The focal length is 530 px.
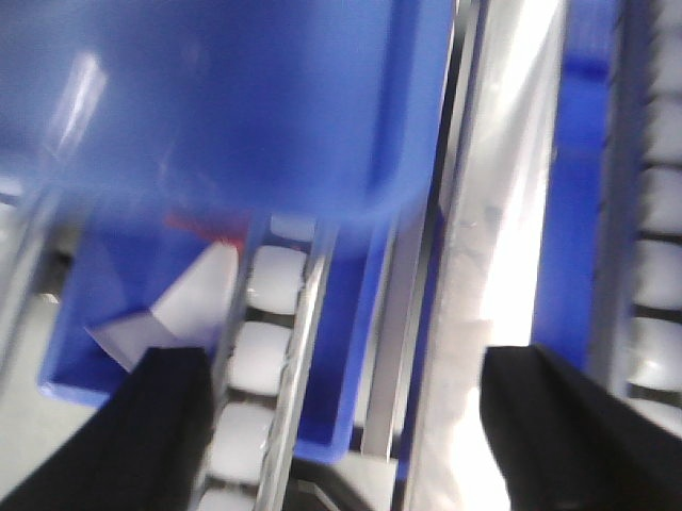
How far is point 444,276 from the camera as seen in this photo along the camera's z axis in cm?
23.3

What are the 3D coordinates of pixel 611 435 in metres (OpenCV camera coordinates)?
(0.040, 0.029, 0.078)

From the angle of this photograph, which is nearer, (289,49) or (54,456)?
(54,456)

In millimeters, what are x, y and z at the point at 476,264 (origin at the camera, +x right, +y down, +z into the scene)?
(60, 12, 232)

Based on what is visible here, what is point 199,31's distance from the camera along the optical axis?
0.839ft

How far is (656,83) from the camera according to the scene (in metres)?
0.261

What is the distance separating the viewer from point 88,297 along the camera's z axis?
641 millimetres

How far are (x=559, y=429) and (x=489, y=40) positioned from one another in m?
0.202

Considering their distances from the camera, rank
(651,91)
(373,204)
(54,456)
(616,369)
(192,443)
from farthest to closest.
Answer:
1. (651,91)
2. (616,369)
3. (373,204)
4. (192,443)
5. (54,456)

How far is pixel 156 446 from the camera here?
8.4cm

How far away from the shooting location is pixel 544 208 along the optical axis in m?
0.241

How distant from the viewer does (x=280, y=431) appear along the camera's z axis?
228 millimetres

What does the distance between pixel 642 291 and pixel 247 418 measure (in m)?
0.179

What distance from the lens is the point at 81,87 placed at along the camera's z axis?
0.251 meters

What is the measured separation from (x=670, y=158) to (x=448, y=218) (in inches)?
4.26

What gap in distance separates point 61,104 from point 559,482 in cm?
25.4

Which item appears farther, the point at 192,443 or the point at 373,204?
the point at 373,204

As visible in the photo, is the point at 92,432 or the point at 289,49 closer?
the point at 92,432

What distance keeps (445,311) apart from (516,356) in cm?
12.2

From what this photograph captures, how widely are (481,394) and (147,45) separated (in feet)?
0.734

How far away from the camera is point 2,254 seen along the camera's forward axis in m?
0.245

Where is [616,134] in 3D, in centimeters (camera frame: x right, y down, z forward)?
(13.9, -5.2, 26.6)

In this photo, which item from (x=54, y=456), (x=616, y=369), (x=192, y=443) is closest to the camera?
(x=54, y=456)
